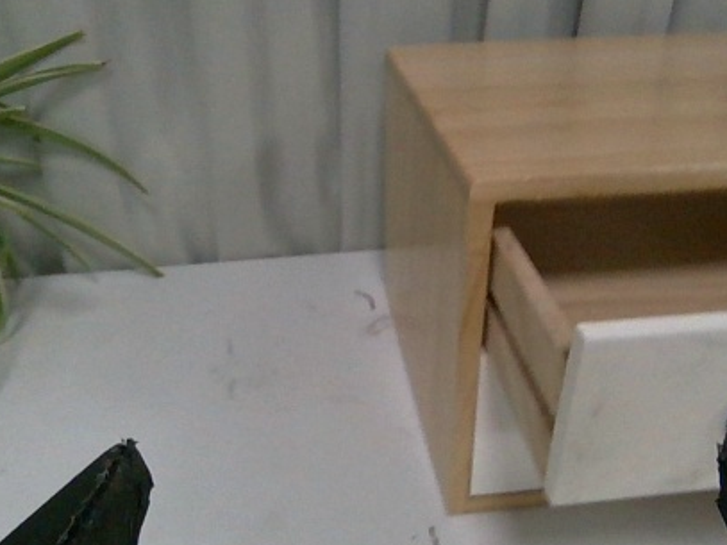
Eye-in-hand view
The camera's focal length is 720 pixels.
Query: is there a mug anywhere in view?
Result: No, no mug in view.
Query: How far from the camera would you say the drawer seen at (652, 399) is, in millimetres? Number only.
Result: 240
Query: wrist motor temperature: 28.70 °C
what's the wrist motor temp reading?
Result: 28.70 °C
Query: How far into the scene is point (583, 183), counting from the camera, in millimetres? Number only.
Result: 307
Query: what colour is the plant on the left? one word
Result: Green
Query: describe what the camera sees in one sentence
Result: A light wood cabinet with a white-fronted drawer pulled open sits on a white surface, with a leafy plant at the left, a pale curtain behind and dark gripper tips at the edges.
